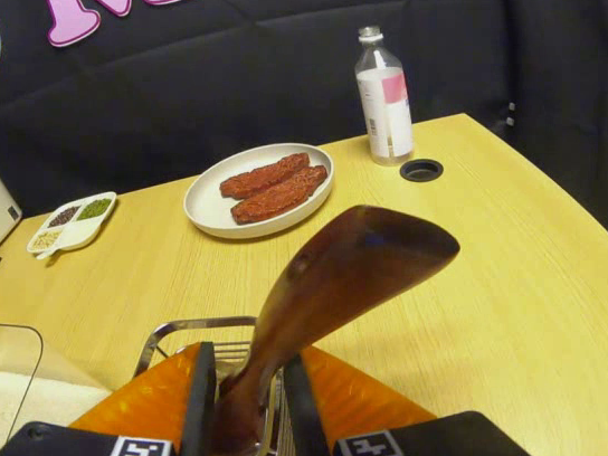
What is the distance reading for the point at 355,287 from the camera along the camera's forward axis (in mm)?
87

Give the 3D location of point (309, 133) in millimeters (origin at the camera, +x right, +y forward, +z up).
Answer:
(13, 662, 202)

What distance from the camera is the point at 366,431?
0.08 meters

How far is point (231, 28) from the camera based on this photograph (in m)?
0.52

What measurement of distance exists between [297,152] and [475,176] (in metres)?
0.25

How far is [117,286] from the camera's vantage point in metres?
0.38

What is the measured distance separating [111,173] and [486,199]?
26.91 inches

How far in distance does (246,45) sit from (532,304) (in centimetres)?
59.5

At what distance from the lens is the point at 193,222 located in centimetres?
41.4

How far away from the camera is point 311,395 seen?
4.14 inches

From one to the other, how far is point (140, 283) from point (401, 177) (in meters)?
0.34

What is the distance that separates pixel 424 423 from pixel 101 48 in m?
0.72

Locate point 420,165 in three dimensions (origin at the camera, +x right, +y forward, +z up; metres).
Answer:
(0.146, 0.421, 0.082)

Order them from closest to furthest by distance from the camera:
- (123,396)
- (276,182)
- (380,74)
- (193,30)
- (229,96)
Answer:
(123,396) < (380,74) < (276,182) < (193,30) < (229,96)

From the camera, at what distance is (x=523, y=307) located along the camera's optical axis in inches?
9.22

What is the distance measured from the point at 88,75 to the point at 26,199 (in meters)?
0.40

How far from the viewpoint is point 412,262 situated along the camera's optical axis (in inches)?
3.19

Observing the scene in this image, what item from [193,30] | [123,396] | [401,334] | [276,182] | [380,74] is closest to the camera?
[123,396]

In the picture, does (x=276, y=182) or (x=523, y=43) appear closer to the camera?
(x=276, y=182)

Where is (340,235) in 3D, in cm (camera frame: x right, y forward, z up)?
(0.9, 8.7, -0.2)

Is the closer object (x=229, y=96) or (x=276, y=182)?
(x=276, y=182)

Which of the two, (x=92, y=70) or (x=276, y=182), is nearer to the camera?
(x=276, y=182)

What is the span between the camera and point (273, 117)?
0.64 metres
